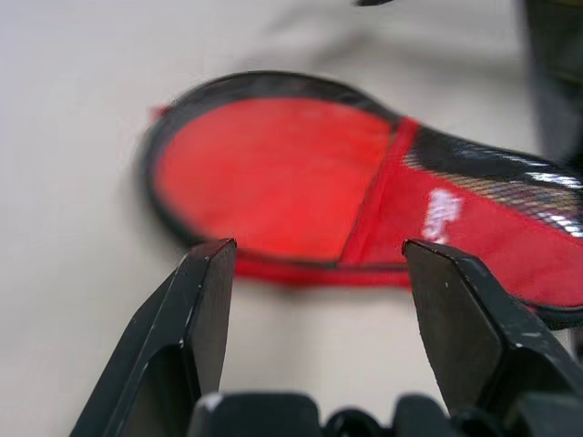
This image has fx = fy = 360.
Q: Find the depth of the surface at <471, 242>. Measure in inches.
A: 6.6 in
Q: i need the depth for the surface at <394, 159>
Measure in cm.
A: 21.2 cm
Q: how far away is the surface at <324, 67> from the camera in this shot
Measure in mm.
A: 291 mm
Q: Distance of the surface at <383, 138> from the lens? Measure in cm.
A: 23.1 cm
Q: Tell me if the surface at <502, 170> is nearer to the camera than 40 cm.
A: yes
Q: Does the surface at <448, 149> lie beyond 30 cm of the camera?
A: no
